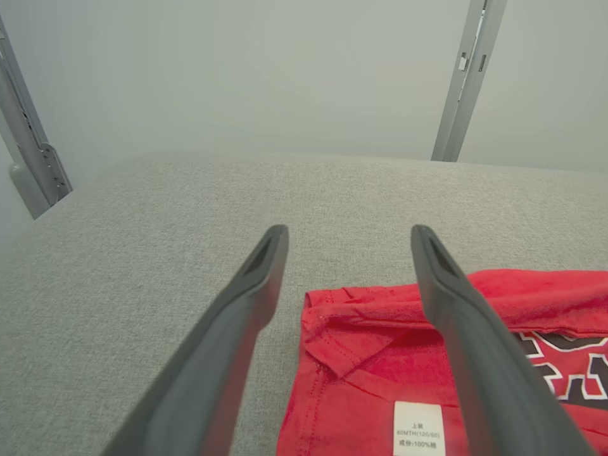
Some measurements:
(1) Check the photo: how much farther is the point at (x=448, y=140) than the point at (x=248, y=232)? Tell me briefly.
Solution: The point at (x=448, y=140) is farther by 43.8 cm.
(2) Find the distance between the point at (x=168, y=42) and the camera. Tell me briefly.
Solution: Its depth is about 65.7 cm.
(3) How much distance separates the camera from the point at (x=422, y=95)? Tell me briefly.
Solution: The point at (x=422, y=95) sits about 68.0 cm away.
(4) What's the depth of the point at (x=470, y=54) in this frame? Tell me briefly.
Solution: Maybe 62.2 cm.
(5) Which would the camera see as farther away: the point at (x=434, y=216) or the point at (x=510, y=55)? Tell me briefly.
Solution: The point at (x=510, y=55) sits farther back.
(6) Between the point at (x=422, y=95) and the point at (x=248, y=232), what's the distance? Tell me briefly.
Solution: Looks like 58.8 cm.
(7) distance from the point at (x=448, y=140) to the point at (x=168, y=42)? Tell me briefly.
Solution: Straight line: 67.5 cm.
